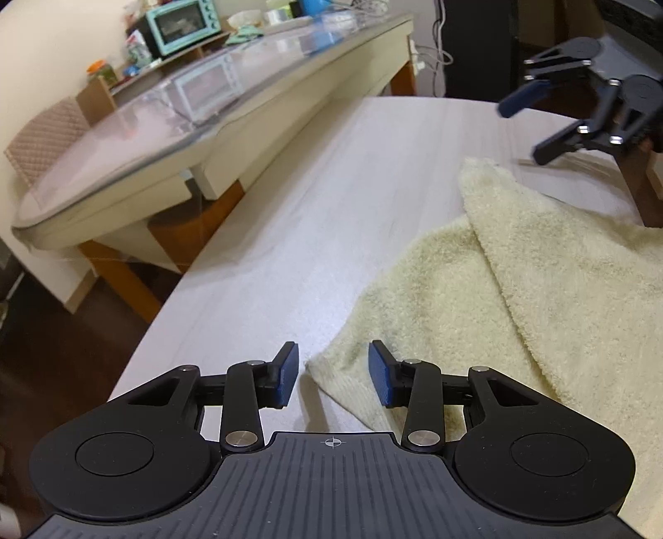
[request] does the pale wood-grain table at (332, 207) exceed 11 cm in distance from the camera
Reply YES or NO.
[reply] YES
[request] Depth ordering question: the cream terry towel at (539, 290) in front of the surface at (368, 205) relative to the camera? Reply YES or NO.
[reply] YES
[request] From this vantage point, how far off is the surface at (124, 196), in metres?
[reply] approximately 0.227 m
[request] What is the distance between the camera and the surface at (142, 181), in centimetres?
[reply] approximately 22.1 cm
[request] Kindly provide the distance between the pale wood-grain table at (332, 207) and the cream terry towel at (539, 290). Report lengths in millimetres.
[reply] approximately 174 mm
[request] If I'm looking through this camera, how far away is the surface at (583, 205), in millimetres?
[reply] approximately 200 mm
